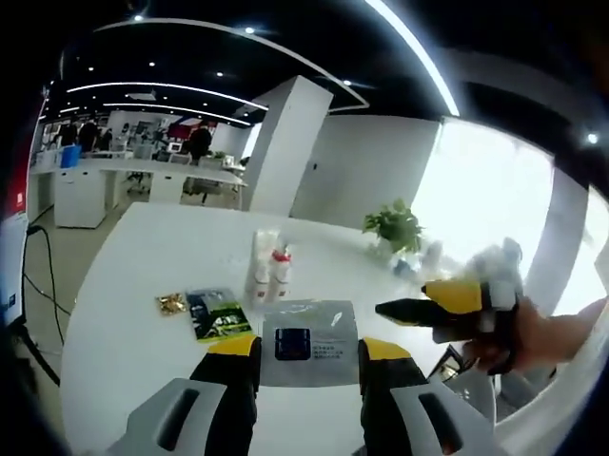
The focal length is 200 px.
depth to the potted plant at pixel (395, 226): 1060 millimetres
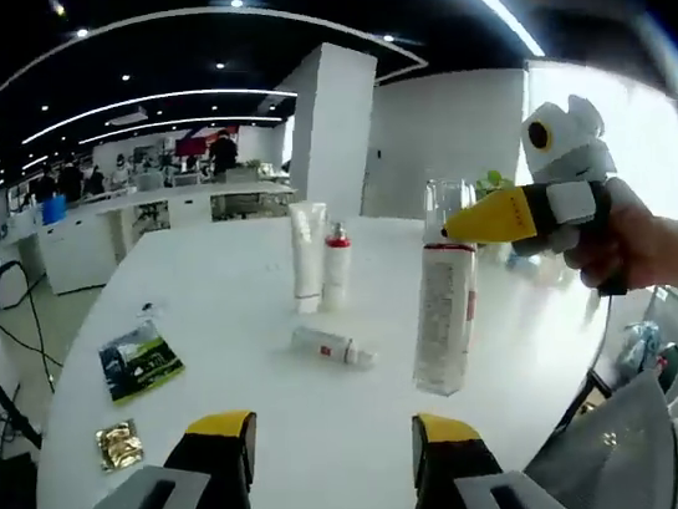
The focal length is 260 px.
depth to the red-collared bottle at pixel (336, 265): 436 millimetres
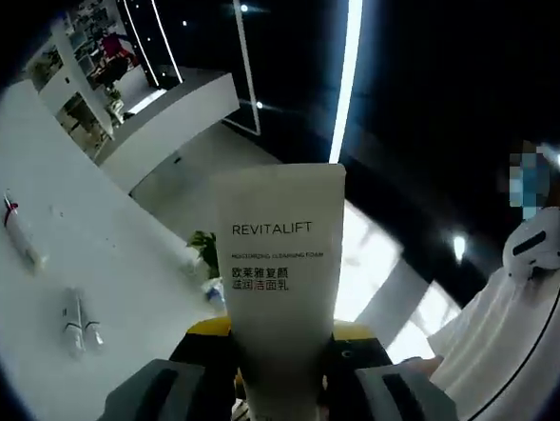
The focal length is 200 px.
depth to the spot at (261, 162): 3228 millimetres
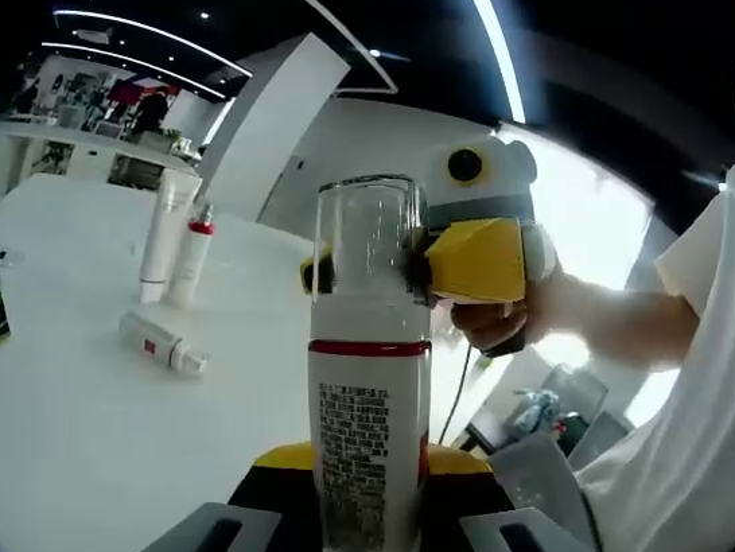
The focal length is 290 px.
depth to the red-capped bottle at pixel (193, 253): 345 millimetres
